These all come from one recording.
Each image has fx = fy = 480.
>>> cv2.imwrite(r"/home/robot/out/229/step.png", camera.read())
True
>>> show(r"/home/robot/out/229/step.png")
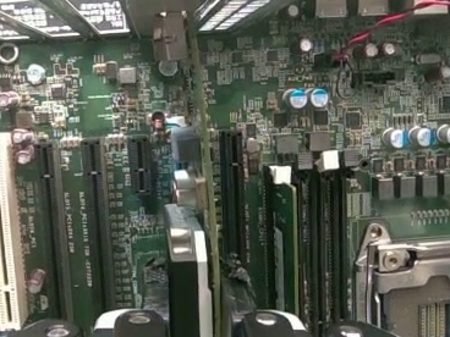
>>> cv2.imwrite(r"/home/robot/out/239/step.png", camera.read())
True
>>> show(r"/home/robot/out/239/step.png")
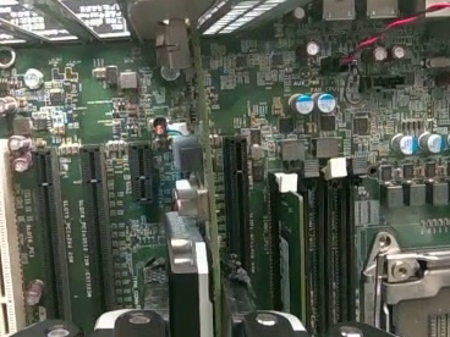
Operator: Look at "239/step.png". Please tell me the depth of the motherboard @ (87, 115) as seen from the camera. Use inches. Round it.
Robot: 8 inches
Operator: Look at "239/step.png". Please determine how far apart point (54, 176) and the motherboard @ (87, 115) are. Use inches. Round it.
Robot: 1 inch
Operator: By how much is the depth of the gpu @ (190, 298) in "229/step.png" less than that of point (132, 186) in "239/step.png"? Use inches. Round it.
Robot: 3 inches
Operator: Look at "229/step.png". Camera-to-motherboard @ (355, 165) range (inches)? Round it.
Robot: 8 inches
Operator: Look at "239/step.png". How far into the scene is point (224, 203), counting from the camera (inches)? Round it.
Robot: 8 inches
